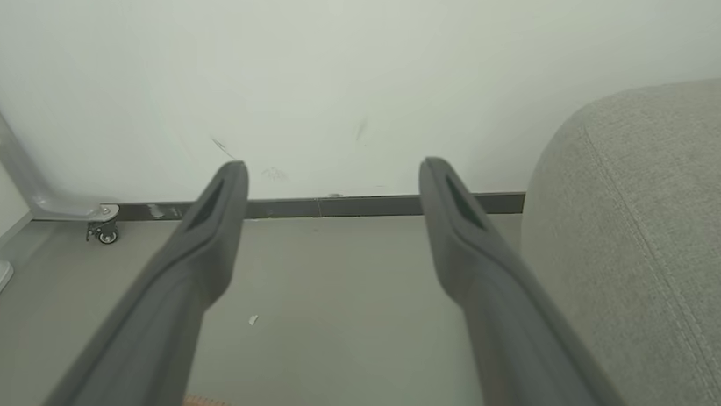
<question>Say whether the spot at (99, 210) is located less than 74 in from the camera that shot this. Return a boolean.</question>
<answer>true</answer>
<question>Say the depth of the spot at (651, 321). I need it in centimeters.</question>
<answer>about 26.2 cm</answer>
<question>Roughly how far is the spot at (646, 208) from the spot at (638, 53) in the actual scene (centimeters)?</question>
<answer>about 37.0 cm</answer>
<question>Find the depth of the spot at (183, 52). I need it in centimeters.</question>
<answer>about 62.1 cm</answer>
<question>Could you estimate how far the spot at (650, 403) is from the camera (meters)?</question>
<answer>about 0.248 m</answer>
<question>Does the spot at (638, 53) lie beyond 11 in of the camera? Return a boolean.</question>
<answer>true</answer>
